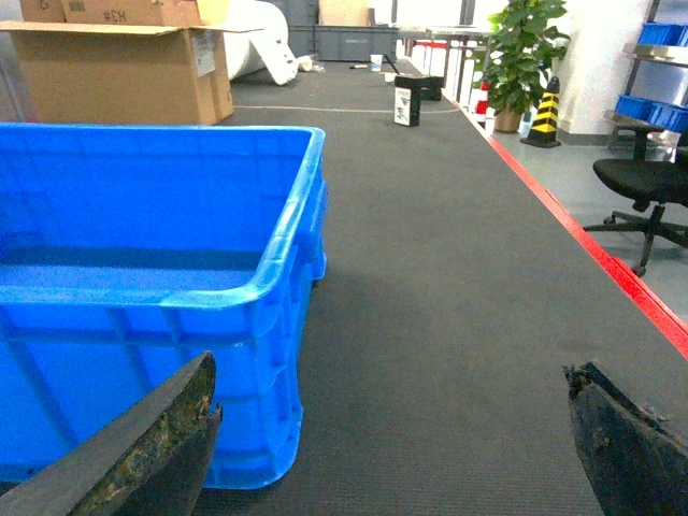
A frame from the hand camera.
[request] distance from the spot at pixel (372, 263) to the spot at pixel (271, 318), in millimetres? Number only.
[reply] 336
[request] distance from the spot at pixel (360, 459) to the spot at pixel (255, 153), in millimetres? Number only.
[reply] 335
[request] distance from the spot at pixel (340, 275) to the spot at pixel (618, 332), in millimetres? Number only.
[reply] 314
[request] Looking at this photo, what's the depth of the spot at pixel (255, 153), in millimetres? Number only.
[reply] 480
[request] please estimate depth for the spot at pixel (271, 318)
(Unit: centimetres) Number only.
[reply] 23.9
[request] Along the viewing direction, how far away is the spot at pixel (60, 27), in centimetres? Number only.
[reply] 93.3
